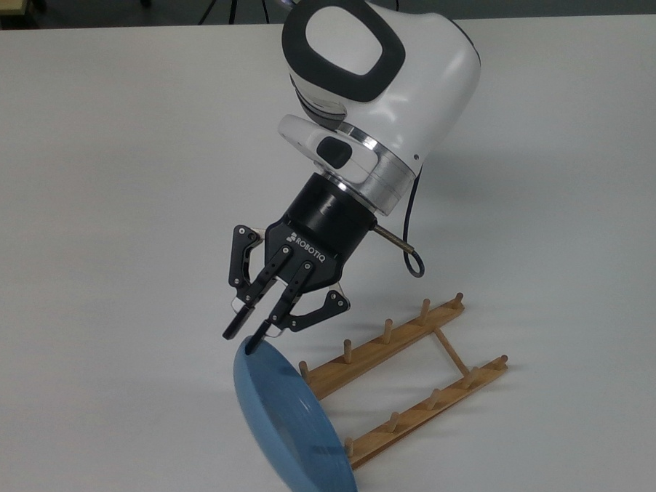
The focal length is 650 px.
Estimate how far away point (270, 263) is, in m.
0.600
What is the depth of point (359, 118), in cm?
58.7
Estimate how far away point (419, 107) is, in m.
0.579
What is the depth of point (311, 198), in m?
0.586
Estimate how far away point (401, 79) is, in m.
0.580
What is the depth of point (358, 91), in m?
0.576
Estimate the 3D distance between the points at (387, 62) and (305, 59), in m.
0.074
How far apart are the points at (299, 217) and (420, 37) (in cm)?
19.6
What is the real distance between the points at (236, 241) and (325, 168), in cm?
10.7
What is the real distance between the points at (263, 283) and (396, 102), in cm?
20.4
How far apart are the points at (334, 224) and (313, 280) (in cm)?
5.9
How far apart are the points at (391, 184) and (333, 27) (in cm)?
14.7
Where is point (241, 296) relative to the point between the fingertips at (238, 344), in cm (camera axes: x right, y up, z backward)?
0.4, 4.6, 0.5
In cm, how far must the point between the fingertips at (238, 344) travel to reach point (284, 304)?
6.0
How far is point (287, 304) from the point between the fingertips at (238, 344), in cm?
6.3
